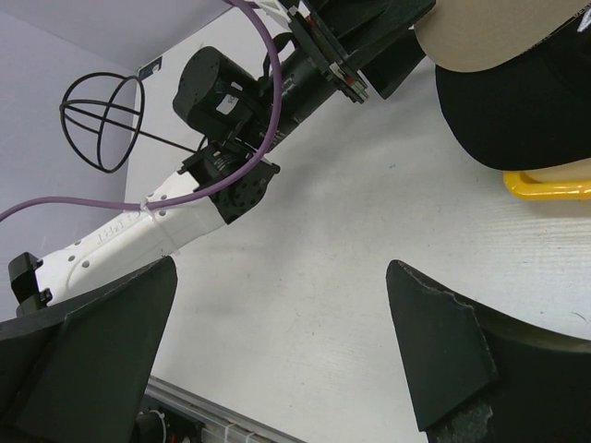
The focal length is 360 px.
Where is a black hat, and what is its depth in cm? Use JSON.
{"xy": [518, 114], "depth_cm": 26.1}
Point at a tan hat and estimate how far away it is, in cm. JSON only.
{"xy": [468, 36], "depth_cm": 27.0}
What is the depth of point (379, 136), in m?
0.442
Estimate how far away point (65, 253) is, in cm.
35.6
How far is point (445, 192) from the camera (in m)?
0.382
